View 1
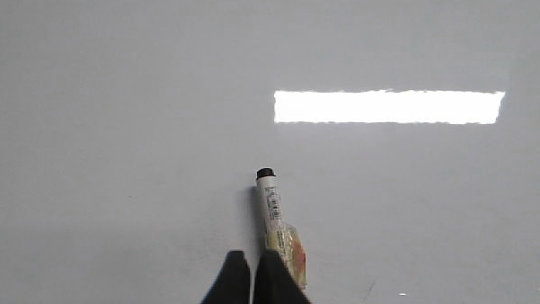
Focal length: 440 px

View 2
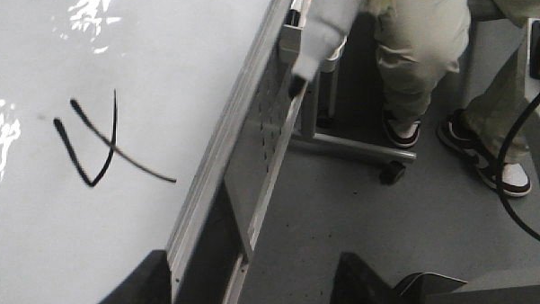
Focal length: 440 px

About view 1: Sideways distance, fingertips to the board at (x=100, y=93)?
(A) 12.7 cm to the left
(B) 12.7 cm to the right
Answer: (A) 12.7 cm to the left
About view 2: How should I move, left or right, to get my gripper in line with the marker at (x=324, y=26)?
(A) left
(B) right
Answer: (B) right
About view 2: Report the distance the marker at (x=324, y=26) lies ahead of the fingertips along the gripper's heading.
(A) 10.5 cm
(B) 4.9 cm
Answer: (B) 4.9 cm
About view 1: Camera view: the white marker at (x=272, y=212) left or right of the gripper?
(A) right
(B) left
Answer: (A) right
